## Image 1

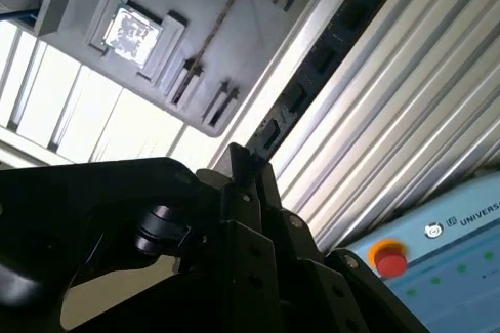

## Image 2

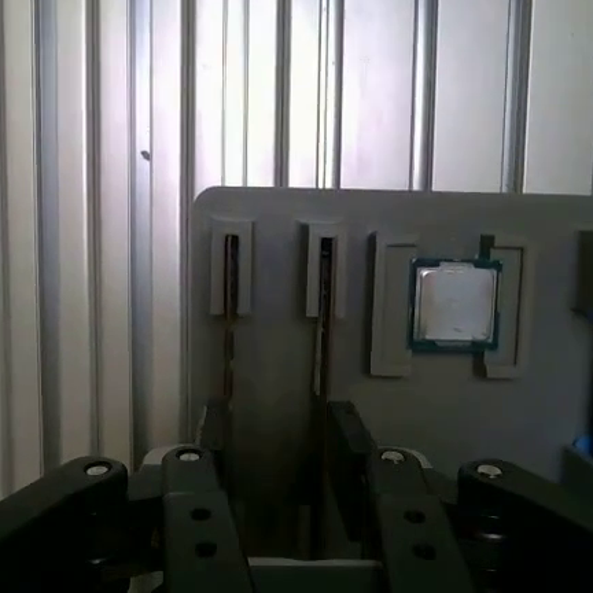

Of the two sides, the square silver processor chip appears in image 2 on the right.
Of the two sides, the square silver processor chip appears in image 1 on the left.
